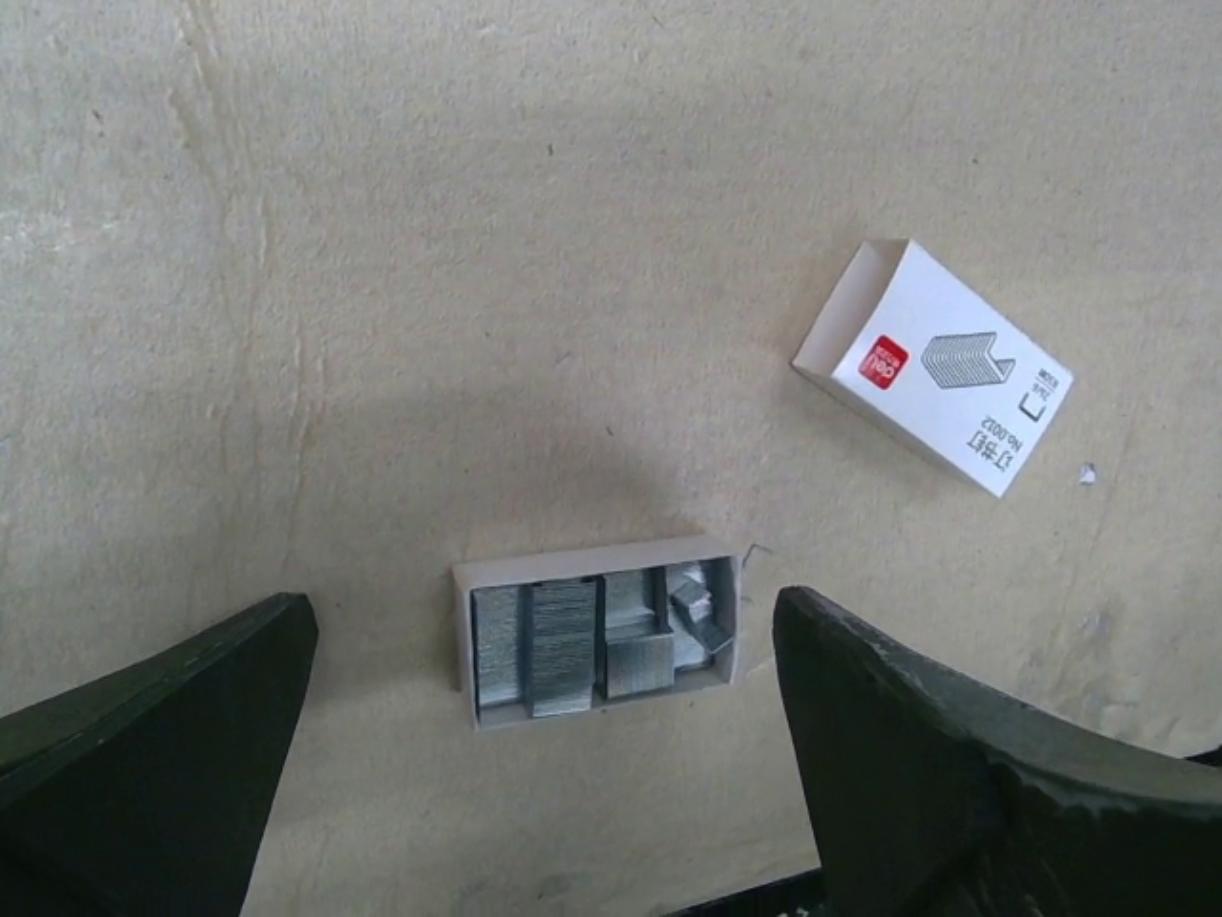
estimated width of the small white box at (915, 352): 3.1 centimetres
